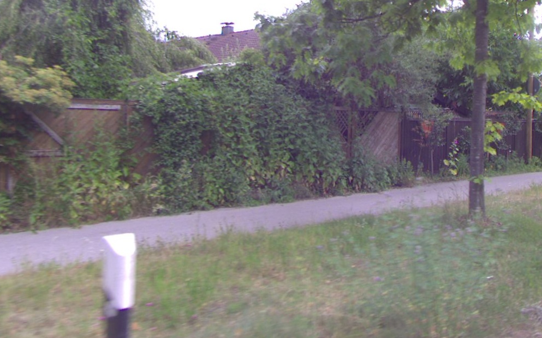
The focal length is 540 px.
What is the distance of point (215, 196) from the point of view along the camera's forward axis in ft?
33.6

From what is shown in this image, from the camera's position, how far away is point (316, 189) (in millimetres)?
11720

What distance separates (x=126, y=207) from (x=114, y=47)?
14.7 ft

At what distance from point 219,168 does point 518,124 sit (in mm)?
11044

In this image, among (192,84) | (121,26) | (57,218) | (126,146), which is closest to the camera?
(57,218)

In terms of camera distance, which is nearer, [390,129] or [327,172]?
[327,172]

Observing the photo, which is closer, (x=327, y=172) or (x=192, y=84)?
(x=192, y=84)

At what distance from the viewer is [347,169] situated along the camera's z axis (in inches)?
492

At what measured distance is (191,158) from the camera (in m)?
10.3

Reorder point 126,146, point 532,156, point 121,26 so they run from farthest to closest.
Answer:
point 532,156
point 121,26
point 126,146

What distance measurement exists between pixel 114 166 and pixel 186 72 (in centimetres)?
257

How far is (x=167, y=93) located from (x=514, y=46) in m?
12.7

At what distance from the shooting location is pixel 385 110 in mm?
13772

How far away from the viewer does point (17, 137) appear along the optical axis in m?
8.98

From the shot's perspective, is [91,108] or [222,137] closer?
[91,108]

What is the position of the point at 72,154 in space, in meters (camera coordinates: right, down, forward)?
(-3.32, -0.25, 9.48)

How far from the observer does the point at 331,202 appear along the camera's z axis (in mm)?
10313

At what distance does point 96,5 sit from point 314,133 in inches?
213

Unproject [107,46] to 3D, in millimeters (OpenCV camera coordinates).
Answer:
(-3546, -2584, 11995)

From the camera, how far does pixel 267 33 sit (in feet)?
27.3

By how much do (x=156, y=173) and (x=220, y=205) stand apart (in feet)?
4.65

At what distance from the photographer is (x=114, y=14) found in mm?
11996

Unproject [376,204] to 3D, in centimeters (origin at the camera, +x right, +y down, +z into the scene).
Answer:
(194, 63, 990)
